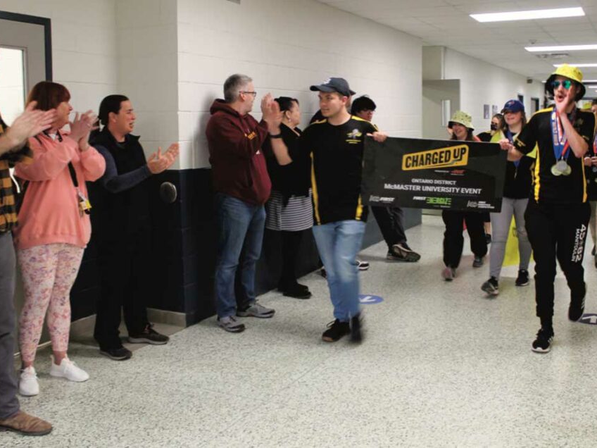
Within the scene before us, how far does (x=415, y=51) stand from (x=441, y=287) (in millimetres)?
4321

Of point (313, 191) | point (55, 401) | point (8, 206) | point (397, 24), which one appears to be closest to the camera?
point (8, 206)

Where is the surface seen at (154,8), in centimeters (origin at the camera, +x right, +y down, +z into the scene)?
(-97, -145, 469)

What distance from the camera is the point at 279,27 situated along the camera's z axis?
5.86 meters

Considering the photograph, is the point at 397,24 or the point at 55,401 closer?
the point at 55,401

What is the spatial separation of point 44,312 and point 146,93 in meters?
1.82

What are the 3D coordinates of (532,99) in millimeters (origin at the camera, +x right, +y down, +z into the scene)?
(6370, -3381, 18861)

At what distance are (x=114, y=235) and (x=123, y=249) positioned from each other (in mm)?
105

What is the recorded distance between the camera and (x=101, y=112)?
422 centimetres

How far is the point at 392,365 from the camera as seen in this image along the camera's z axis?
160 inches

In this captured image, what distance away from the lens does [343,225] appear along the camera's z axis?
171 inches

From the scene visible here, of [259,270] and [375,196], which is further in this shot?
[259,270]

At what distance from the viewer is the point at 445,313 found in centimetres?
517

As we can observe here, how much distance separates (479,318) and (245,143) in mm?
2109

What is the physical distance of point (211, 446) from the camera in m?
3.04

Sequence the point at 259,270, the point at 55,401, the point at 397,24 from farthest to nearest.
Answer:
the point at 397,24 → the point at 259,270 → the point at 55,401

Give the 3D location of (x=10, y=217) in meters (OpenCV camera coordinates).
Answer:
(-1.25, -0.03, 3.02)

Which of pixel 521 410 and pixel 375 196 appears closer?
pixel 521 410

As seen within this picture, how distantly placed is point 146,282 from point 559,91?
3.03 metres

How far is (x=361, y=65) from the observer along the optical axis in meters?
7.51

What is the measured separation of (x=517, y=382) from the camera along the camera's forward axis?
3.75 metres

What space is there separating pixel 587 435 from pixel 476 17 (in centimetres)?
601

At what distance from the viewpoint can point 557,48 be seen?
11.6m
